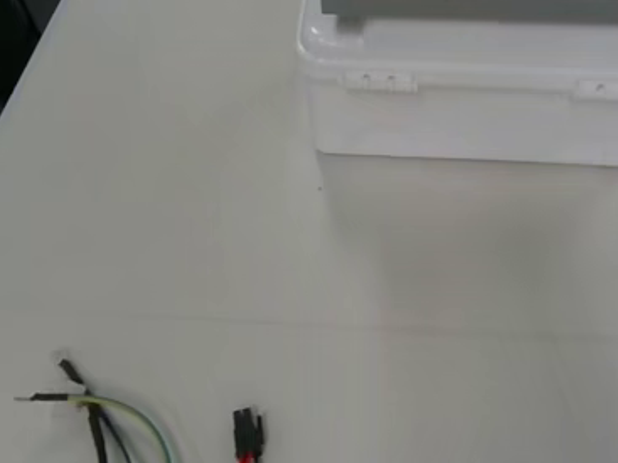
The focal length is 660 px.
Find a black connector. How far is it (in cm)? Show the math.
Position in the image: (250, 435)
Edge pixels: (249, 408), (249, 455)
Size in the image = 455 - 408 = 47 px
Actual size ≈ 2.5 cm
Depth = focal length * actual size / size in the image = 660 * 2.5 / 47 = 35.1 cm
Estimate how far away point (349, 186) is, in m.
0.47
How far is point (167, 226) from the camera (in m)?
0.45
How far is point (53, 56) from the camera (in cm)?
55.4
